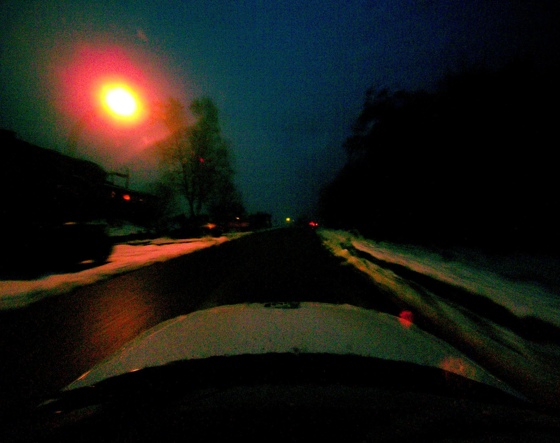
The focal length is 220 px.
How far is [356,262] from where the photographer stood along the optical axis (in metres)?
7.03

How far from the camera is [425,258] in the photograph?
6919 mm

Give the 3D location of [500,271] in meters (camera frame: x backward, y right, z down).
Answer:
(-6.05, 5.91, 1.32)

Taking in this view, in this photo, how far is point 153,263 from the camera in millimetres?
7754

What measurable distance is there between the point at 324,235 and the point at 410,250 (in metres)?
8.72

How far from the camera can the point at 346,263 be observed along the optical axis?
755 cm

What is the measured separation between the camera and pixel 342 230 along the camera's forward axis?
23006 millimetres

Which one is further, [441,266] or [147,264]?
[147,264]

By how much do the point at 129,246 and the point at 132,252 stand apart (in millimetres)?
3592

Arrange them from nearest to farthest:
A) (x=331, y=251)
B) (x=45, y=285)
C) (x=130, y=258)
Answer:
1. (x=45, y=285)
2. (x=130, y=258)
3. (x=331, y=251)

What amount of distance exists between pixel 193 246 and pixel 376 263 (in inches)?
366

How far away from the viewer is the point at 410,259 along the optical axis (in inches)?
268

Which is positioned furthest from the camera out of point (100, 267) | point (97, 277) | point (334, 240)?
point (334, 240)

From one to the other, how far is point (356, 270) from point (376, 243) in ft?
20.6

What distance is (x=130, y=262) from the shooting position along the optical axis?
7560 millimetres

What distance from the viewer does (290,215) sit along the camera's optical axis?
63.6 meters

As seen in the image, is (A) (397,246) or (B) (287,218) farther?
(B) (287,218)

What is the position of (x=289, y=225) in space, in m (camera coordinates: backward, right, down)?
(-63.62, 2.69, 1.15)

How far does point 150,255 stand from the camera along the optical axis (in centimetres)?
918

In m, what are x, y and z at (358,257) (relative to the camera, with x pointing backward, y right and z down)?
(-7.66, 2.69, 1.19)

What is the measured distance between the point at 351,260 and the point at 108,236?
8538 mm

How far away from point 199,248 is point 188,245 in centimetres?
134

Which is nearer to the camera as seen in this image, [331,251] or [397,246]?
[331,251]
